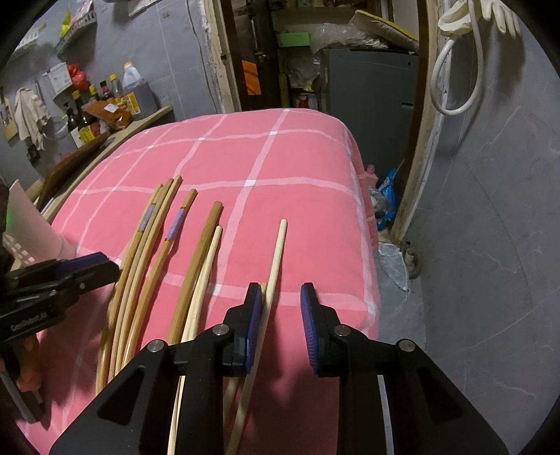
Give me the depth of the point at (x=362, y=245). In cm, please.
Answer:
Approx. 15 centimeters.
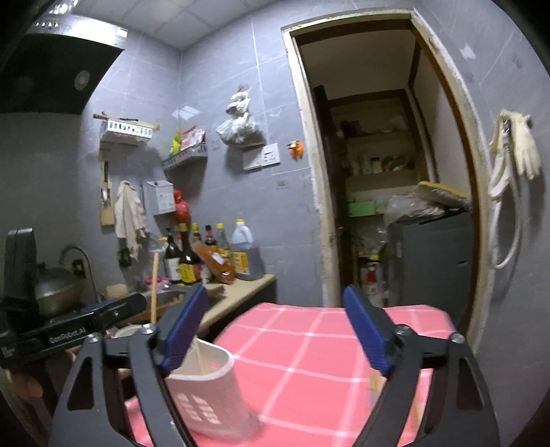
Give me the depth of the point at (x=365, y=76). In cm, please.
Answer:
Approx. 148 centimeters.
